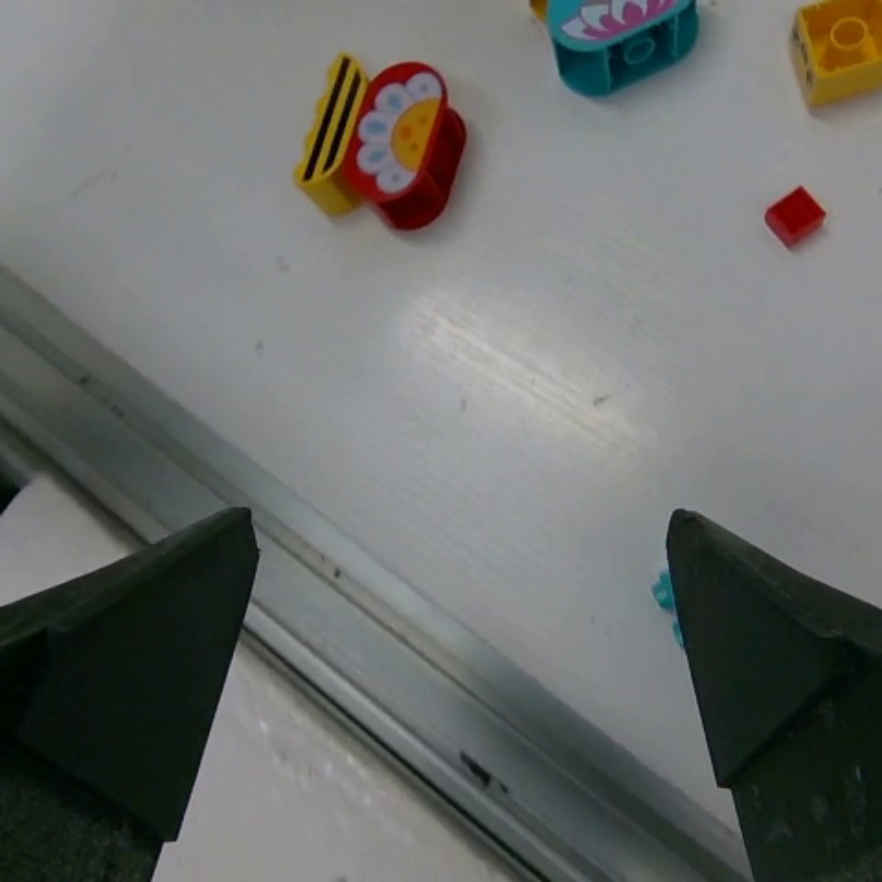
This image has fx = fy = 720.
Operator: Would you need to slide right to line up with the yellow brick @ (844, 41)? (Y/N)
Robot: Y
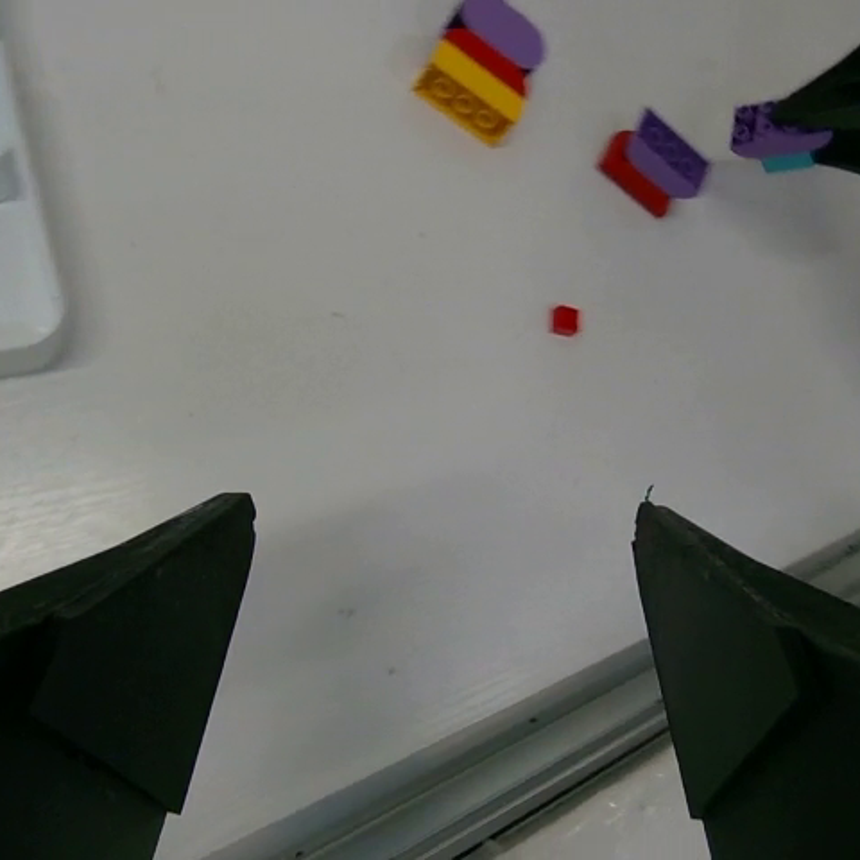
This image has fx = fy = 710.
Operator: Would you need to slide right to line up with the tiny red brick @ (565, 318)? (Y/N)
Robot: Y
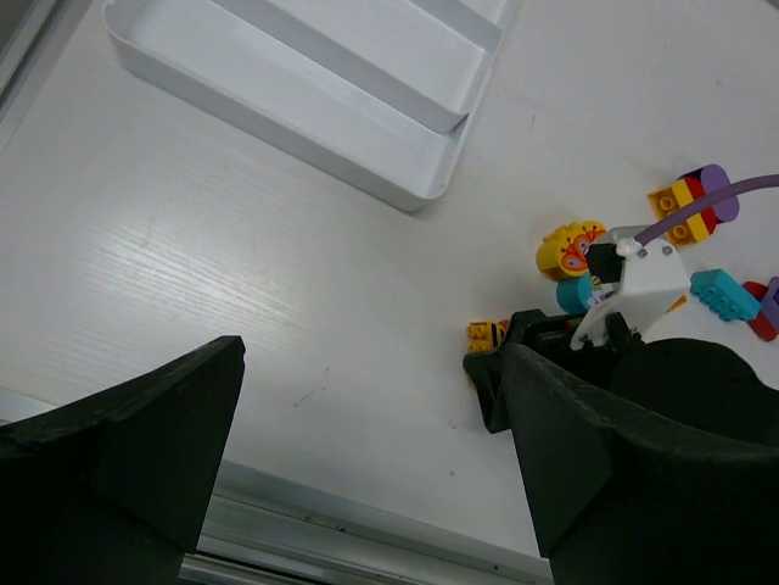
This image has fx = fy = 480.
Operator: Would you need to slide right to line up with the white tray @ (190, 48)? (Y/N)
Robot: N
